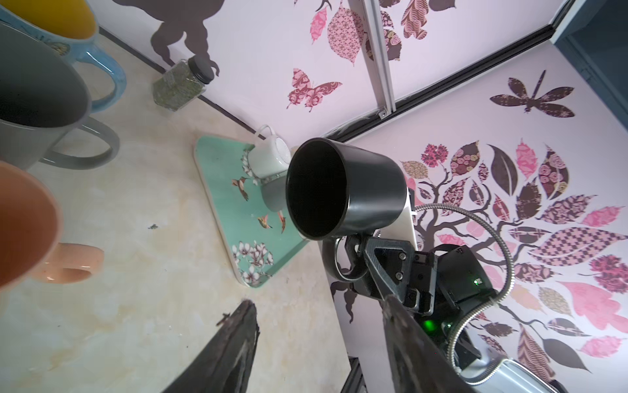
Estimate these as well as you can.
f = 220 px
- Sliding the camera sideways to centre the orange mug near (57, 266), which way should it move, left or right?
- left
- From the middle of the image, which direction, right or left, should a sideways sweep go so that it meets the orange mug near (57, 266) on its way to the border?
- left
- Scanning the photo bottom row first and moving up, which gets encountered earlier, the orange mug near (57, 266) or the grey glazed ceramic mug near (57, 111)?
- the orange mug
